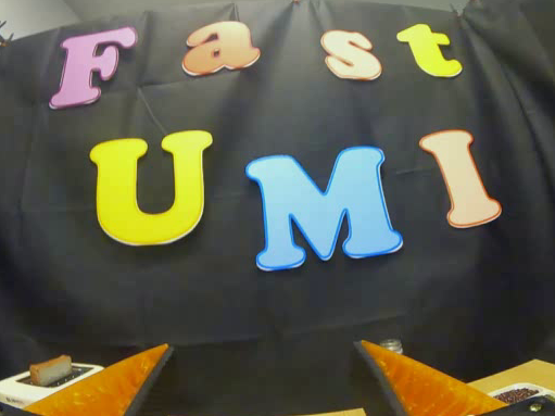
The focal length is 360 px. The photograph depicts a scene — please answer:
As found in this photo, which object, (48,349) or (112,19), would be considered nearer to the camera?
(48,349)

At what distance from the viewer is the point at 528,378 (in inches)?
18.86

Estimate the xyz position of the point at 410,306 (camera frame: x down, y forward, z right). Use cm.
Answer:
(25.8, 74.8, 30.4)

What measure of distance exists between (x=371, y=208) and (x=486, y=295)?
1.296 ft

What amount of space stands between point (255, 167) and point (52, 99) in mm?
657

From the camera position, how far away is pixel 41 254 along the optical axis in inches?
28.48

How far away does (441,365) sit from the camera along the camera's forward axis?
2.321ft

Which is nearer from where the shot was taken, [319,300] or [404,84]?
[319,300]

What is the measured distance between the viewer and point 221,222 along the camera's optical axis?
785 millimetres

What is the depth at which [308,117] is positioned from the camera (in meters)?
0.880

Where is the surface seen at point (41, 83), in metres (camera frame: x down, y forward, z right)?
(-0.443, 0.860, -0.723)

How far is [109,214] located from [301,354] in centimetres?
56.6

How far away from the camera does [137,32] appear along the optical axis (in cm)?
94.9

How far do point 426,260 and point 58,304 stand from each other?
2.878ft

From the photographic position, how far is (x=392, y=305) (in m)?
0.747

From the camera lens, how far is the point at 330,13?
101.9 cm

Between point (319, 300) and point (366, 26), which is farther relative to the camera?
point (366, 26)

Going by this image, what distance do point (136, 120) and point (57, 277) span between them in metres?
0.499

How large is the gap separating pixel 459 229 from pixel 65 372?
905mm

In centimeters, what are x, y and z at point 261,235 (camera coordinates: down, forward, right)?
(6.9, 78.2, -3.6)

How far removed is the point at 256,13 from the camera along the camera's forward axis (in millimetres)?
1000
